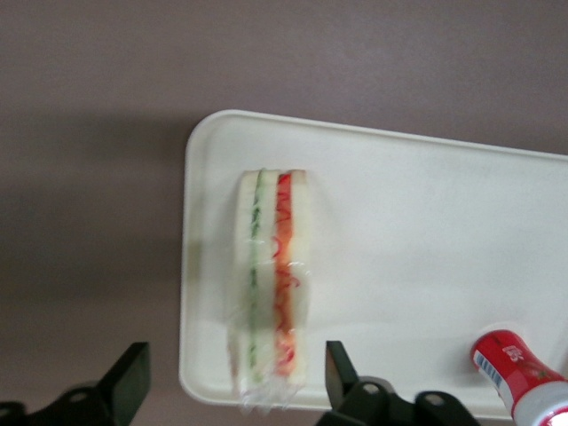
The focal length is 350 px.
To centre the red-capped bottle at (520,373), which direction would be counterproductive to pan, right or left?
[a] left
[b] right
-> a
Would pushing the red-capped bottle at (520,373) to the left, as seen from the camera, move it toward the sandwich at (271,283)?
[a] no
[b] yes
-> b
